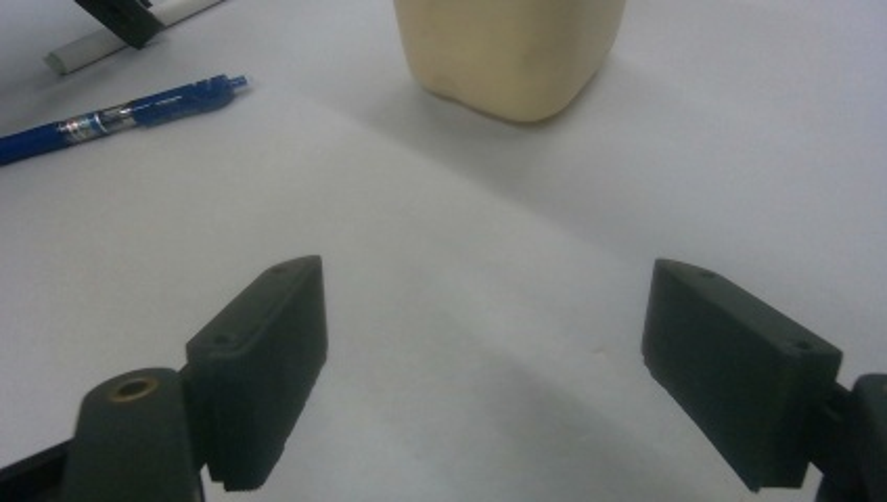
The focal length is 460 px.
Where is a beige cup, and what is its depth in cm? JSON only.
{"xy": [507, 51], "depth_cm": 17.2}
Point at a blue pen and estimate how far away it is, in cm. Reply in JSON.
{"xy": [118, 116], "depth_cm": 22.8}
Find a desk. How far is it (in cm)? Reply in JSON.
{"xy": [503, 260], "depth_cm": 17.0}
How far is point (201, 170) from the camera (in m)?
0.211
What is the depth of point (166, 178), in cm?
21.0
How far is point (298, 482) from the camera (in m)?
0.134
